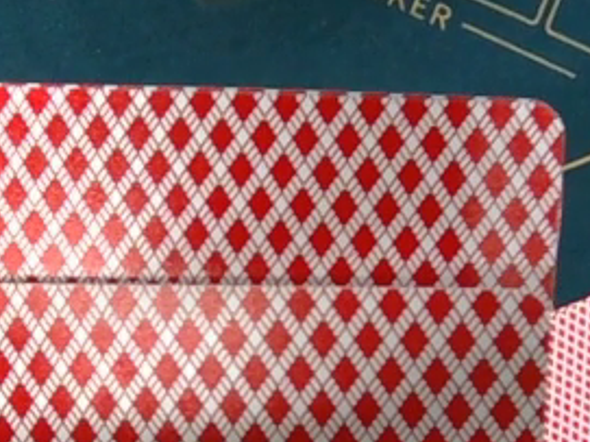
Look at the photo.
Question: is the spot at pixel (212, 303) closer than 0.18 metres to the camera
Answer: yep

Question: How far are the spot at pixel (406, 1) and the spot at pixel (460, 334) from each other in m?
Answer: approximately 0.249 metres

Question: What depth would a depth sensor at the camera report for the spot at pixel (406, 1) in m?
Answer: approximately 0.321 metres

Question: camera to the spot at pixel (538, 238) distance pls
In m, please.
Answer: approximately 0.090 metres

